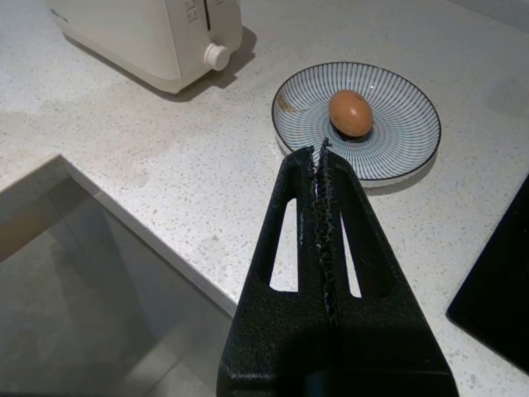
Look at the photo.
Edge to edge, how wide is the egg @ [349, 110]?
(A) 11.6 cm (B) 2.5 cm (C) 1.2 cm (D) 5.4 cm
D
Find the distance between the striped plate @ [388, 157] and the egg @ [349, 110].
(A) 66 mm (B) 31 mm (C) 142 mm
A
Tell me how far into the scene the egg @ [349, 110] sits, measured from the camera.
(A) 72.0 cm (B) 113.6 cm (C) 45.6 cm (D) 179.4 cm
C
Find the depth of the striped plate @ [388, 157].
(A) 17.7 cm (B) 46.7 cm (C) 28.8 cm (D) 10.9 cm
B
